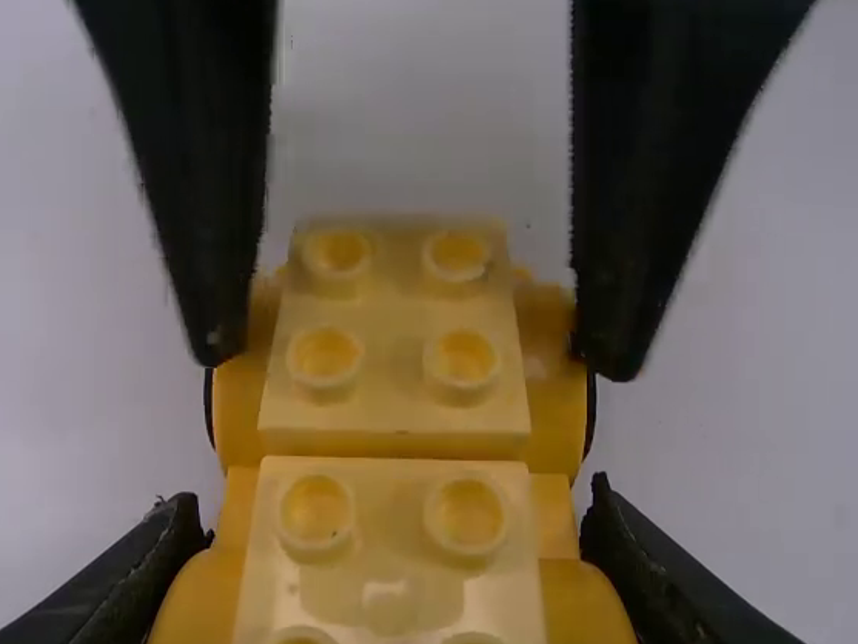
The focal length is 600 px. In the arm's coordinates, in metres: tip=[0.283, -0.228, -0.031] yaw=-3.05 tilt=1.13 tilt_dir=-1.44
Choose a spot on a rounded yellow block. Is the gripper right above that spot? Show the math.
Rounded yellow block: pixel (388, 604)
Going straight down, the gripper lands at: (381, 530)
Error right in the picture ≈ 0.004 m
Error up in the picture ≈ -0.017 m
Picture right, in the arm's axes = (cos(yaw), sin(yaw)) = (cos(-3.05), sin(-3.05)) = (-0.996, -0.091)
Picture up, in the arm's axes = (-sin(yaw), cos(yaw)) = (0.091, -0.996)
Move = error right · picture right + error up · picture up = 0.004 · (-0.996, -0.091) + (-0.017) · (0.091, -0.996) = (-0.006, 0.017) m
New position = tip + move = (0.283, -0.228) + (-0.006, 0.017) = (0.277, -0.211) m
Length of the move = √((-0.006)² + 0.017²) = 0.018 m
Lined up (within 0.02 m)? 0.018 < 0.02, so yes
